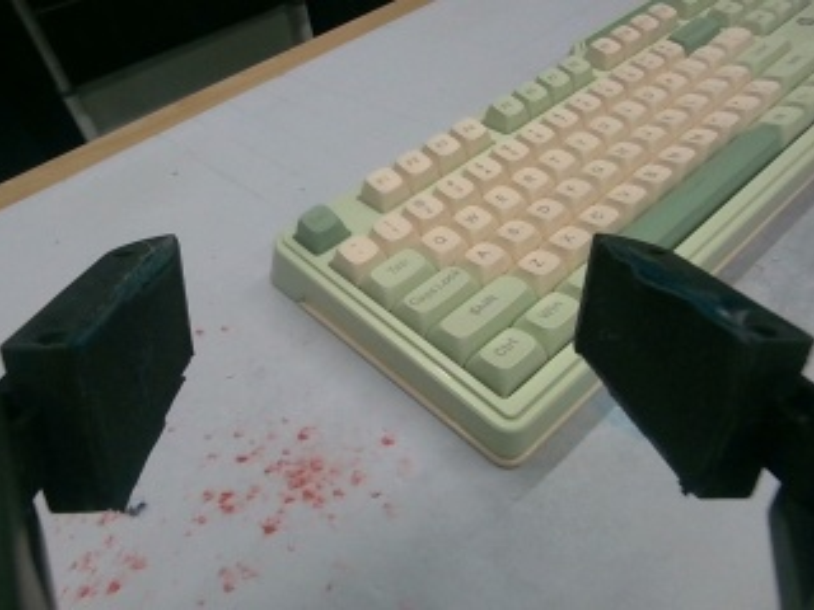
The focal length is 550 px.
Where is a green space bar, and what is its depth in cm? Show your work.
Location: (665, 224)
Edges: (694, 174), (720, 205)
Span in the image = √((720 - 694)² + (205 - 174)²) = 40 px
Physical span ≈ 1.7 cm
Distance from the camera = focal length · physical span / span in the image = 550 · 1.7 / 40 = 23.4 cm
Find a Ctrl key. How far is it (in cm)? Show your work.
Location: (512, 357)
Edges: (486, 383), (531, 338)
Span in the image = √((531 - 486)² + (383 - 338)²) = 64 px
Physical span ≈ 2.1 cm
Distance from the camera = focal length · physical span / span in the image = 550 · 2.1 / 64 = 18.0 cm
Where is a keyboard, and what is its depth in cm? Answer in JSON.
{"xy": [660, 141], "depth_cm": 25.4}
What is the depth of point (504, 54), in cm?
42.5
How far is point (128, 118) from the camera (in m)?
1.600
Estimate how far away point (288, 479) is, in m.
0.196
